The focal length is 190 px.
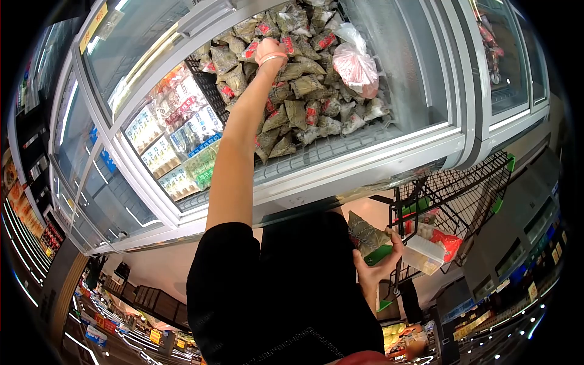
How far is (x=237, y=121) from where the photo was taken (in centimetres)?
27.6

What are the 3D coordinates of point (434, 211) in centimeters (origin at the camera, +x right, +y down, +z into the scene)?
(51.8, 10.5, 50.9)

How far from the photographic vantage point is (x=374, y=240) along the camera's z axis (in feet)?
1.00

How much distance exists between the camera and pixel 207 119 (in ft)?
1.86

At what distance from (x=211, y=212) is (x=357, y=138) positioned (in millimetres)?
460

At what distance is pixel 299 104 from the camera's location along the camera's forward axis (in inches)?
21.32

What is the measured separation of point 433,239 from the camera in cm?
46.9

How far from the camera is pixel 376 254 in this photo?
0.36 meters

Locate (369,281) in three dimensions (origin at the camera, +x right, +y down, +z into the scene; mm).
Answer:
(160, 195, 308)

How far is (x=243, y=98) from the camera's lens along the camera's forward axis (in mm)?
295

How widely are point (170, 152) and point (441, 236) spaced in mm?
1043

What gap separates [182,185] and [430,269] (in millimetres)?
1070

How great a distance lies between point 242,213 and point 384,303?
2.556 feet

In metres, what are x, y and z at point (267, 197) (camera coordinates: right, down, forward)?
(-0.041, 0.029, 0.349)

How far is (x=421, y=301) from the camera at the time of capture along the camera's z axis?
3576 millimetres

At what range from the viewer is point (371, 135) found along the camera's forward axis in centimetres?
51.2

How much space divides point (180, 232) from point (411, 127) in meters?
0.68
